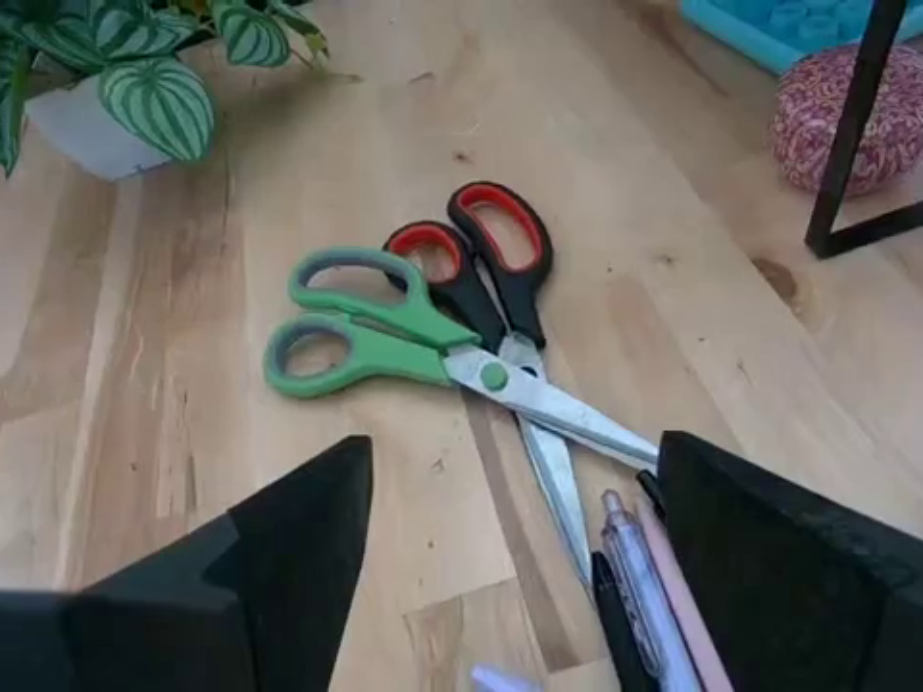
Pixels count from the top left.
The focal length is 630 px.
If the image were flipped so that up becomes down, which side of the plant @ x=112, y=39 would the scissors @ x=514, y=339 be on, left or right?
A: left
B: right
B
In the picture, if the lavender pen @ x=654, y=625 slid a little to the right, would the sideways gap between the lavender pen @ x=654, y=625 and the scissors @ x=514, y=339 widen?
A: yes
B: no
A
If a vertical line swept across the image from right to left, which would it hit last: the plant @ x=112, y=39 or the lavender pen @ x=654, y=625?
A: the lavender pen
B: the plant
B
